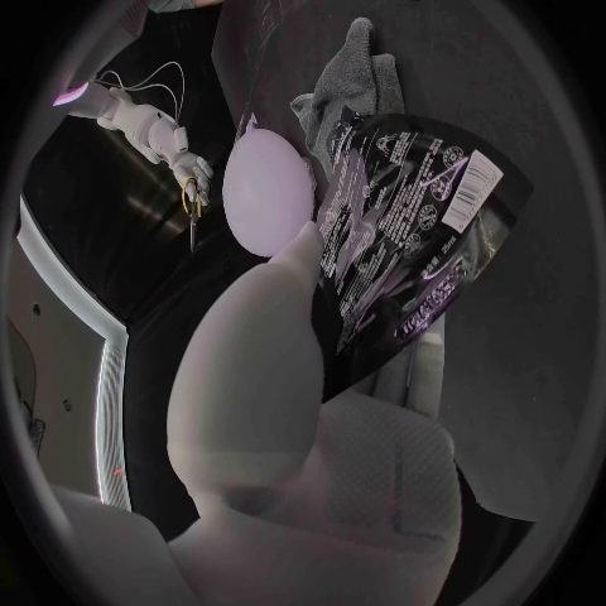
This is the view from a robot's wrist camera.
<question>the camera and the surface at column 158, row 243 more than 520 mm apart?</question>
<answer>yes</answer>
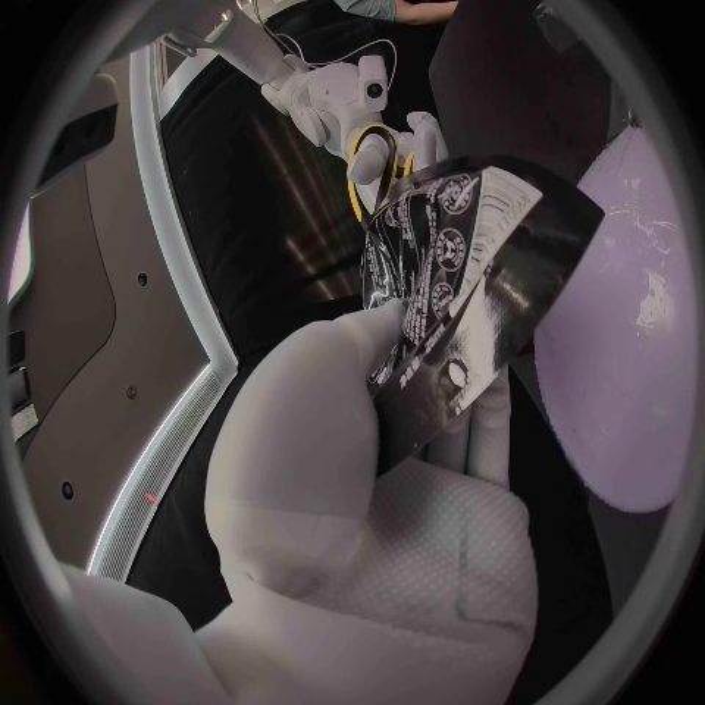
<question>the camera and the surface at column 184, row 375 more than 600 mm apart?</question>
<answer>yes</answer>
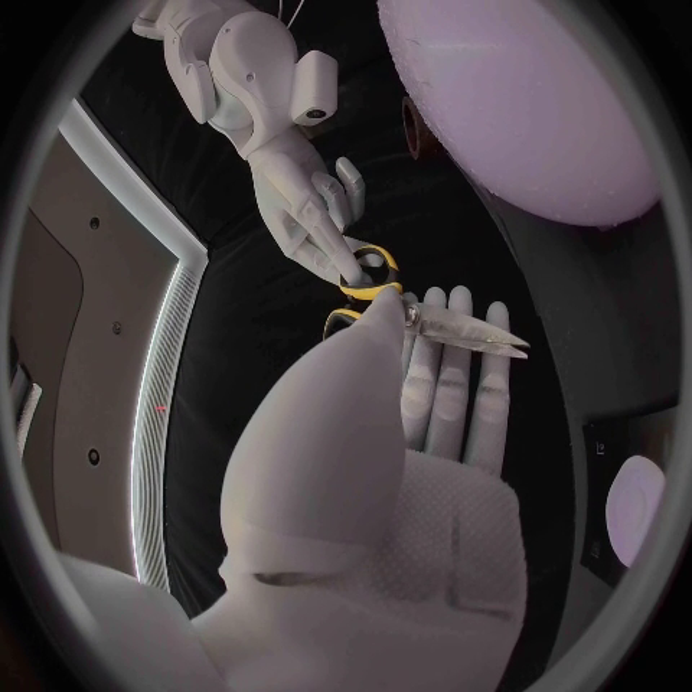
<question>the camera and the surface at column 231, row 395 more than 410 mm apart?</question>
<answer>yes</answer>
